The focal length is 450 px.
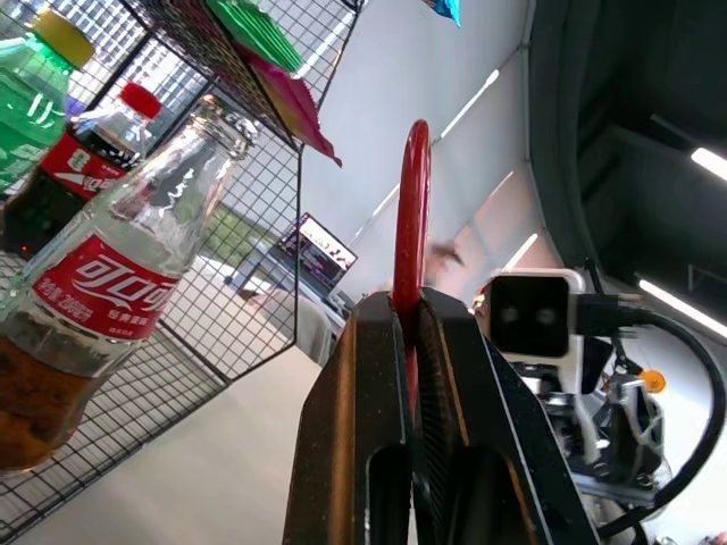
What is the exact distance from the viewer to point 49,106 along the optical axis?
0.813 ft

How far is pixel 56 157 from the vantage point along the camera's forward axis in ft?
1.006

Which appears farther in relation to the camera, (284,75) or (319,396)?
(284,75)

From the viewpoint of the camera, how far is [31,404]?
0.588 ft

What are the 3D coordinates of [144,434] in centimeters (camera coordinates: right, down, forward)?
(-13.0, 9.7, 26.4)

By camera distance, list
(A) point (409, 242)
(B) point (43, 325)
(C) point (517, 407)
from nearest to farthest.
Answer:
(C) point (517, 407) → (A) point (409, 242) → (B) point (43, 325)

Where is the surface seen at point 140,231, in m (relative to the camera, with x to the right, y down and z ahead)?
(-0.087, -0.016, 0.175)

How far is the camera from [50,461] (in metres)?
0.201

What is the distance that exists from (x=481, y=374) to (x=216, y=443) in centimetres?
28.9

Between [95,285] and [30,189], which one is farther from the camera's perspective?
[30,189]

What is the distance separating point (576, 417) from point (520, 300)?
59 mm

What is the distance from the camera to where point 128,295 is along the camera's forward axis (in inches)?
6.96

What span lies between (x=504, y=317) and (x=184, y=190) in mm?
158

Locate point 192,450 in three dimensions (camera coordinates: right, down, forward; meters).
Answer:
(-0.109, 0.114, 0.284)

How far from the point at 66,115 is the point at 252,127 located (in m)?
0.147

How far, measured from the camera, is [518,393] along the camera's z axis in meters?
0.067

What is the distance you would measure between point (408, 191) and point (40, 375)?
0.173 m

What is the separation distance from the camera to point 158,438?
26.8cm

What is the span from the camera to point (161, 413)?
0.956 ft

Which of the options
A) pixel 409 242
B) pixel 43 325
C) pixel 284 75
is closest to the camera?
pixel 409 242

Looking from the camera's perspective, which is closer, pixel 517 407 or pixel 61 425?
pixel 517 407

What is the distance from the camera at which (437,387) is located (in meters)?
0.067

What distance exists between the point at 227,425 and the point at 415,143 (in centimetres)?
30.9
